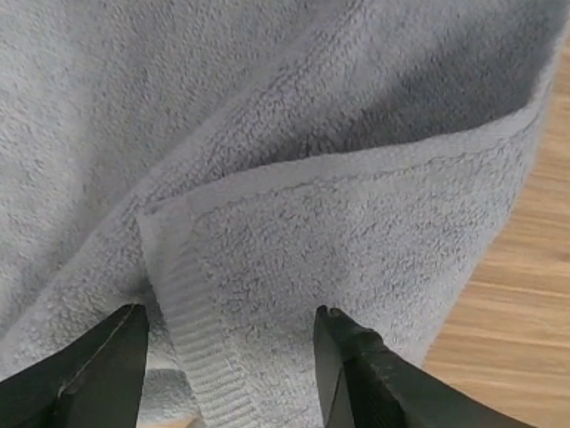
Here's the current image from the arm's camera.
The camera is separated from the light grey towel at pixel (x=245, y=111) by 13.4 cm.
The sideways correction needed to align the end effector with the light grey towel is 0.4 cm right.
